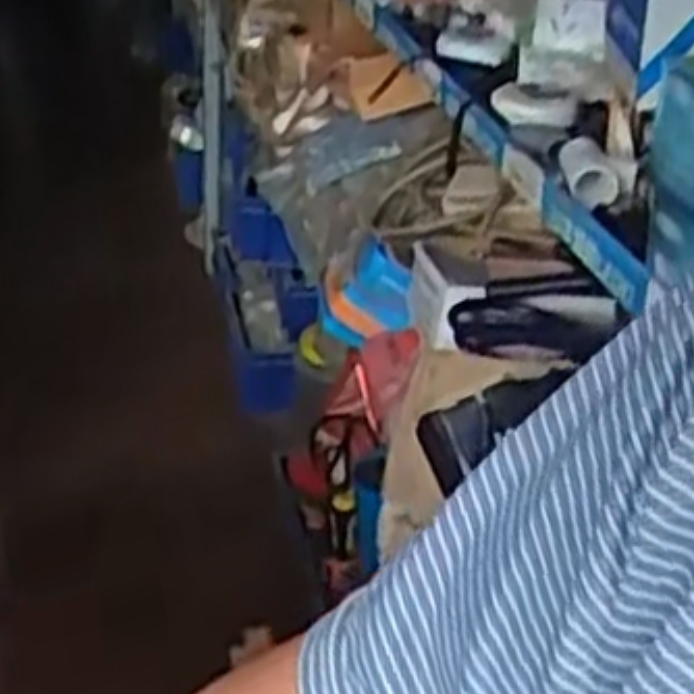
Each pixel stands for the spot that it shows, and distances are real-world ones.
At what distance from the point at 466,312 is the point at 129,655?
1182 millimetres

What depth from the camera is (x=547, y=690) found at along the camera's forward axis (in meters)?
0.337

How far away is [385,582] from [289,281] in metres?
1.774

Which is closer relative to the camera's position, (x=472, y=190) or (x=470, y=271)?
(x=470, y=271)

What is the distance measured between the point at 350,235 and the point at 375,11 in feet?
0.863

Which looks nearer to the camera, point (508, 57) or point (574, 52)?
point (574, 52)

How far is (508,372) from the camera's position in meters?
0.973

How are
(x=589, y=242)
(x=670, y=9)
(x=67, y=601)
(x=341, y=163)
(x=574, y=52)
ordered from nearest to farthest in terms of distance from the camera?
(x=670, y=9) < (x=589, y=242) < (x=574, y=52) < (x=341, y=163) < (x=67, y=601)

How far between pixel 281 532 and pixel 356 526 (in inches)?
23.86

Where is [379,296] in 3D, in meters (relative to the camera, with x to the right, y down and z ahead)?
(0.032, -0.052, 1.365)

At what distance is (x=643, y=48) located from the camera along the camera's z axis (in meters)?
0.745

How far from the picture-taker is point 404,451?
1.004 m

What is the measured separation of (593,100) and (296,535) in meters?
1.249

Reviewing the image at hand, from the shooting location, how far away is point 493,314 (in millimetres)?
1057

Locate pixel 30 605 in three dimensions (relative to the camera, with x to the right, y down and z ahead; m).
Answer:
(-0.471, 0.385, 1.972)

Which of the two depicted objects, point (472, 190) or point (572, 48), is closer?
point (572, 48)

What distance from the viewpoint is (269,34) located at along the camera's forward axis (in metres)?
2.059

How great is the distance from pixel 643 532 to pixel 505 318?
0.746m

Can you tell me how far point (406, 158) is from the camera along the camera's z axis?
1449 mm

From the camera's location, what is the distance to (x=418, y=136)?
4.846ft

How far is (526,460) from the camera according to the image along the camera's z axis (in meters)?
0.372

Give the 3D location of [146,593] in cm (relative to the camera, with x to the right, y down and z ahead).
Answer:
(-31.1, 38.2, 207.2)

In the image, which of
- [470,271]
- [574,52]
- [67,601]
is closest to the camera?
[574,52]
